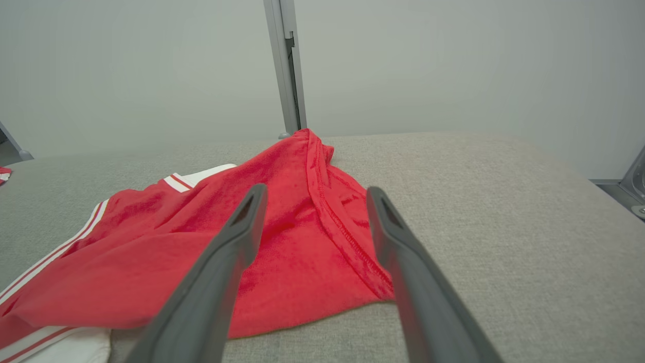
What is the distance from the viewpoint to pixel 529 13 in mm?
508

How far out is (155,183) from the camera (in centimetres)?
32.9

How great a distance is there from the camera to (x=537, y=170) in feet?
1.013

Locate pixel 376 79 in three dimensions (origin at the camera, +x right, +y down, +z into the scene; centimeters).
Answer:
(13.2, -25.3, 62.0)

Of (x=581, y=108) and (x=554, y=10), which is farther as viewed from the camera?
(x=581, y=108)

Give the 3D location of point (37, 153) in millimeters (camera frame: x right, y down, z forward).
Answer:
(-1012, -98, 833)

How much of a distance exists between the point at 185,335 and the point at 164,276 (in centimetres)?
16.3

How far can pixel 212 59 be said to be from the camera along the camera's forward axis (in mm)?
619

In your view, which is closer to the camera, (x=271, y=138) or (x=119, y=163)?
(x=119, y=163)

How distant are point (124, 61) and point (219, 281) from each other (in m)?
0.821

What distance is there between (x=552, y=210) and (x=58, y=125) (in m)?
1.209

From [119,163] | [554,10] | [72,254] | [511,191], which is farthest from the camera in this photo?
[554,10]

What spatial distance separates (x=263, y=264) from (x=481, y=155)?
31.8 cm

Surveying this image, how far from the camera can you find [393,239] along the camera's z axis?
0.081m

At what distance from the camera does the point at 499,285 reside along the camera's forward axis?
193 mm

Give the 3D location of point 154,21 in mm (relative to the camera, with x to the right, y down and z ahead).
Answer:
(-398, -380, 574)

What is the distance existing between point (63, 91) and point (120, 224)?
75.4 centimetres

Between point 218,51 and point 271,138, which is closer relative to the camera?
point 218,51

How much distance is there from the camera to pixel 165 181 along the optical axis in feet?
1.022

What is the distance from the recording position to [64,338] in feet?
0.589

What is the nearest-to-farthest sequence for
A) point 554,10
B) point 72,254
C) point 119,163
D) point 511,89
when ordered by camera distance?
point 72,254 < point 119,163 < point 554,10 < point 511,89

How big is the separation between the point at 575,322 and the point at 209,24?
755 mm

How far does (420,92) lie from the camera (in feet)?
2.068
